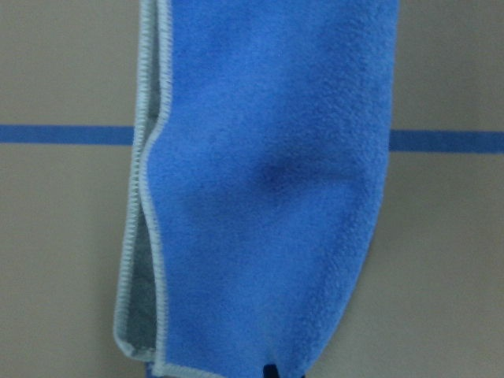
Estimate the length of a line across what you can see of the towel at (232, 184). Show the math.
Physical size ~ 12.7 cm
Edges: (130, 175), (381, 197)
Apparent size = sqrt((381 - 130)**2 + (197 - 175)**2) = 252 px
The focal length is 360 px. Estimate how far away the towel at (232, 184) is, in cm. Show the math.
Distance from the camera = focal length * physical size / apparent size = 360 * 12.7 / 252 = 18.1 cm
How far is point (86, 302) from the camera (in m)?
0.207
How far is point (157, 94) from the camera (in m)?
0.188
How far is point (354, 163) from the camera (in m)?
0.173
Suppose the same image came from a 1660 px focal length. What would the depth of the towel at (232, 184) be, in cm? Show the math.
Distance from the camera = focal length * physical size / apparent size = 1660 * 12.7 / 252 = 83.7 cm
